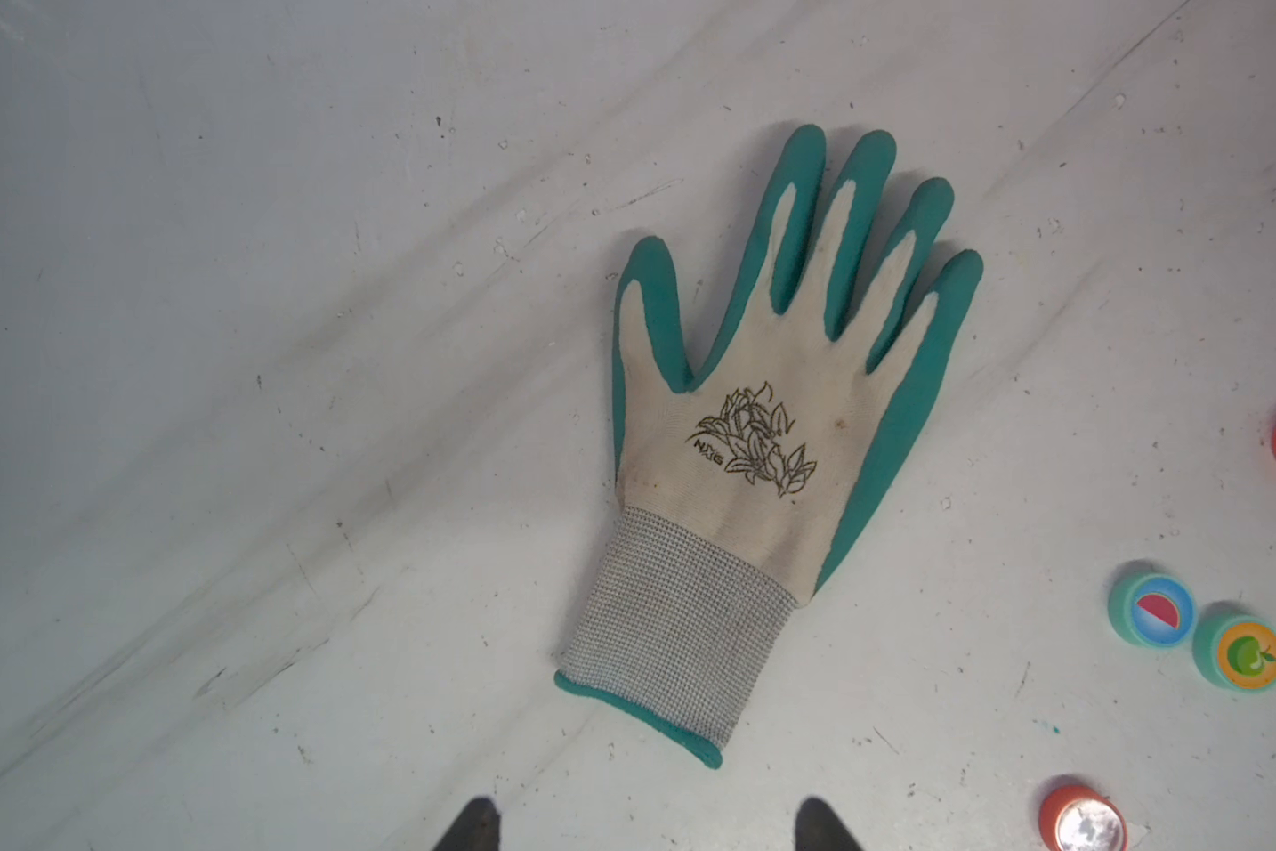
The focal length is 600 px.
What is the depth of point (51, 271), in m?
0.266
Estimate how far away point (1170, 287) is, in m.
0.231
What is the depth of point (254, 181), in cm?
26.1
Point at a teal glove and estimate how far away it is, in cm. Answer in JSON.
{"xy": [756, 412], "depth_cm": 23.0}
